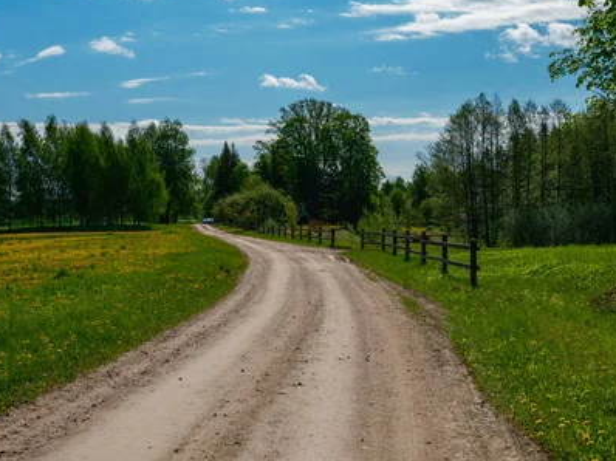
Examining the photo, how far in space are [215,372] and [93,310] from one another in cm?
665

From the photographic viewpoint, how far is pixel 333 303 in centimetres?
1759

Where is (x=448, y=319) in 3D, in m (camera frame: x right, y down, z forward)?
(3.59, 2.28, 15.11)

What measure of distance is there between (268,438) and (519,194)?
64.0m

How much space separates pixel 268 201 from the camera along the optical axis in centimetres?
7499

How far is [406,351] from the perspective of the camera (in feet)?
38.5

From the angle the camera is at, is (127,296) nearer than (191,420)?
No

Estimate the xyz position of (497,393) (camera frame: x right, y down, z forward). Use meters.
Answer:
(2.84, 2.44, 8.81)

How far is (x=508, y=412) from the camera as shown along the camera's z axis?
7.99 m

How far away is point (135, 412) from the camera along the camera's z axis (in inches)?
326

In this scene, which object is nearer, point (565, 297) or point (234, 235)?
point (565, 297)

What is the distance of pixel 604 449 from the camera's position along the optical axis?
20.7 feet

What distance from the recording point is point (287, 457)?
21.5 ft

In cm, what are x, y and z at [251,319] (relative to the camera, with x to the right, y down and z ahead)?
(-146, 231, 1542)

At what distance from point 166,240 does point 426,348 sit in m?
41.9

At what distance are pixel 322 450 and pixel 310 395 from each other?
215 cm

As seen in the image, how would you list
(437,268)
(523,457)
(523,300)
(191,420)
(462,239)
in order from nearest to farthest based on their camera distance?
(523,457) → (191,420) → (523,300) → (437,268) → (462,239)

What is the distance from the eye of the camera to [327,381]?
961cm

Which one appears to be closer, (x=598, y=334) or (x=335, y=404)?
(x=335, y=404)

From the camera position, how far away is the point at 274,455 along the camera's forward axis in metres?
6.61

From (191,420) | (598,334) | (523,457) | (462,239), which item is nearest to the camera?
(523,457)

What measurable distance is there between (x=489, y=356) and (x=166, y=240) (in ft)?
142

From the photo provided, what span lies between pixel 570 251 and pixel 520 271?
615 centimetres
